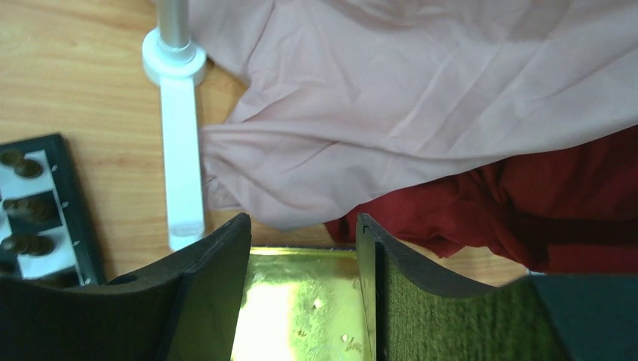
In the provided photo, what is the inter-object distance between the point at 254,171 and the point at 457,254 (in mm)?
261

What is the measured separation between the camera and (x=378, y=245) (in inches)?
3.96

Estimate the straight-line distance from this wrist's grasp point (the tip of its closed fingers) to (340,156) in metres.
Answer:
0.155

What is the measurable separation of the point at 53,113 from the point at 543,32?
40.5 centimetres

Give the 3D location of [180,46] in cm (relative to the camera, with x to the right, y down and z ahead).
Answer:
(-12.1, -11.9, 28.8)

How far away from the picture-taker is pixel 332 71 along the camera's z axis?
1.007ft

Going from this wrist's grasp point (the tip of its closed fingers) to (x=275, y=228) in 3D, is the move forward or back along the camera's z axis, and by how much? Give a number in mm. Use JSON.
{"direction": "forward", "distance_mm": 154}

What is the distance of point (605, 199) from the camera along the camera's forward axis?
10.90 inches

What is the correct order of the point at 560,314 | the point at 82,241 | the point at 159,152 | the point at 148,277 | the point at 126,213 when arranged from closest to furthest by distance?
the point at 560,314
the point at 148,277
the point at 82,241
the point at 126,213
the point at 159,152

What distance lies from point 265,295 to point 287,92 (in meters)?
0.190

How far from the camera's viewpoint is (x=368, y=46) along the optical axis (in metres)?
0.293

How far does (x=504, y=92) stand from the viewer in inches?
9.96

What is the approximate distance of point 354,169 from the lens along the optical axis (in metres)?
0.300

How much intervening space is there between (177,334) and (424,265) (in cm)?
6.1

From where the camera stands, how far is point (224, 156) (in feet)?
1.005

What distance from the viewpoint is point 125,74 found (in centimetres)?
31.1

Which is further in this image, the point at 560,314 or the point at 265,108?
the point at 265,108

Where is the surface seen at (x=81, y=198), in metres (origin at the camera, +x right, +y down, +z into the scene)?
(-0.191, 0.016, 0.261)

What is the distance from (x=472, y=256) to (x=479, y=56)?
0.242 meters

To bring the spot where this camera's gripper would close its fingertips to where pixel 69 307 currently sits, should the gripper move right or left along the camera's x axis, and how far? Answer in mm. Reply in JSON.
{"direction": "left", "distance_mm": 27}

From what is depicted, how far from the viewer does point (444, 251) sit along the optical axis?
355mm

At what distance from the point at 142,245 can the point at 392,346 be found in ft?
0.869

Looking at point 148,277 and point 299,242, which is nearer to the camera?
point 148,277

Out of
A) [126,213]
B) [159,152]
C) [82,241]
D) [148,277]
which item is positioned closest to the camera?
[148,277]

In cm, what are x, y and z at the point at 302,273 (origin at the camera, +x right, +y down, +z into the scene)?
(-1.3, 9.2, 31.5)

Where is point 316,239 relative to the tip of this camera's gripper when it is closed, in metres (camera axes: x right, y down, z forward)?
(0.006, 0.043, 0.184)

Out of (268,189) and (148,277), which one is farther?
(268,189)
